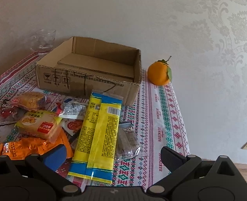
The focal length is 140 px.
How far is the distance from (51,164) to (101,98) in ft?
0.719

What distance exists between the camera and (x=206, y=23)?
429 mm

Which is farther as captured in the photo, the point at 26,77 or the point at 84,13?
the point at 84,13

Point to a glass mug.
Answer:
(44, 41)

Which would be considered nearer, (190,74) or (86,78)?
(86,78)

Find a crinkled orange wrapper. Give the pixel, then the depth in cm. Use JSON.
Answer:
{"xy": [30, 146], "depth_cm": 18.9}

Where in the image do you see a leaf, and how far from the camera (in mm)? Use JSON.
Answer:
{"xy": [169, 72], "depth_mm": 460}

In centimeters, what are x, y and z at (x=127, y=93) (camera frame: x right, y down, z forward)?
(0.9, -1.5, 32.3)

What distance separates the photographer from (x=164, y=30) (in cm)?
47.1

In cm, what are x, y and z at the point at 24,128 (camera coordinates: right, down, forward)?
(-17.1, 4.7, 20.9)

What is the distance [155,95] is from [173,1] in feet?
1.129

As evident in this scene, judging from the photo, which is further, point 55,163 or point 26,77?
point 26,77

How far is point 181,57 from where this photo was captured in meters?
0.523

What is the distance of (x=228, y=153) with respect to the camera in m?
0.857

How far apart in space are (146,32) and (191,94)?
1.103 feet

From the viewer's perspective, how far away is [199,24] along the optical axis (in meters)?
0.436

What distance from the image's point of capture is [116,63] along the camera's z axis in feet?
1.691

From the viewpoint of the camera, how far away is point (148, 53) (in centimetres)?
53.0

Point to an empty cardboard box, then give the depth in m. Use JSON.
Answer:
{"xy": [79, 80], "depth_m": 0.308}

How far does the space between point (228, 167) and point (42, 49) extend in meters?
0.588

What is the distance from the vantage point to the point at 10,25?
1.495ft

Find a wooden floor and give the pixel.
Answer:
[246, 172]

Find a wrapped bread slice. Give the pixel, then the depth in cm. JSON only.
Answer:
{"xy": [38, 126], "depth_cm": 21.2}
